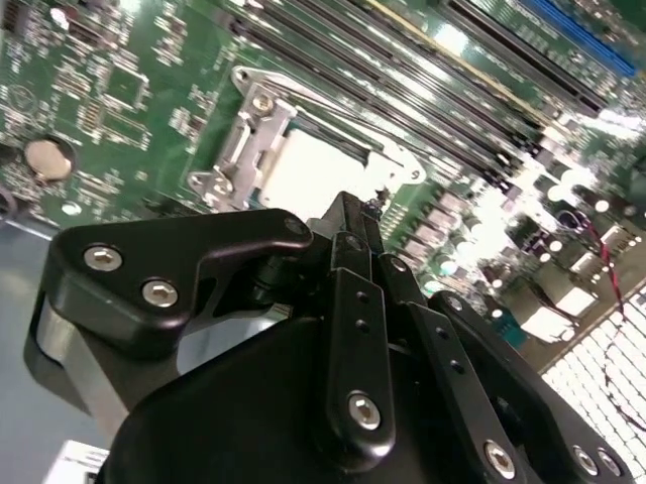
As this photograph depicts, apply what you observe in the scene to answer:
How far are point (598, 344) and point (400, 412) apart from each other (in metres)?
0.18

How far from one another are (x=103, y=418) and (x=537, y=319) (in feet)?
0.69

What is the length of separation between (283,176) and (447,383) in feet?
0.45

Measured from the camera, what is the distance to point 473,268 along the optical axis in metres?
0.23

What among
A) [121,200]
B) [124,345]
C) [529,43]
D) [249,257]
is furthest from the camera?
[121,200]

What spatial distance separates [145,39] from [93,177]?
7.4cm

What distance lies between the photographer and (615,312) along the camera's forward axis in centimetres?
19.9

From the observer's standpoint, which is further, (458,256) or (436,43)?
(458,256)

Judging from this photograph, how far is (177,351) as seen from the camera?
0.247 ft

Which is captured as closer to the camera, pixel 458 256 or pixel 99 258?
pixel 99 258

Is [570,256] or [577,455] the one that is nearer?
[577,455]

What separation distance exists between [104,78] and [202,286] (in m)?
0.14

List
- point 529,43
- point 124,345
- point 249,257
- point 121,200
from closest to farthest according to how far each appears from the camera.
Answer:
point 124,345
point 249,257
point 529,43
point 121,200

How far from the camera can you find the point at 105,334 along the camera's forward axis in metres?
0.07

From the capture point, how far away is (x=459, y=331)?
109mm

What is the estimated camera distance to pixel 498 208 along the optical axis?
0.690ft

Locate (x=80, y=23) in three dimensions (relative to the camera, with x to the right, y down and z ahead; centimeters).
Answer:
(-9.6, -8.6, 15.6)

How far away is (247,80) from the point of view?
0.585 ft

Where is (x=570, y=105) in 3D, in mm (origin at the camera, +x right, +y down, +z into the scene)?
(114, -62, 181)

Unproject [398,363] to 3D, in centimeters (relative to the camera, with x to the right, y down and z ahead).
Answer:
(1.7, 2.7, 8.8)

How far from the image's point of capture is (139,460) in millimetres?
50

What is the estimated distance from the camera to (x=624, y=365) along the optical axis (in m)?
0.18

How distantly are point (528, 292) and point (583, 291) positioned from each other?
2.7 centimetres
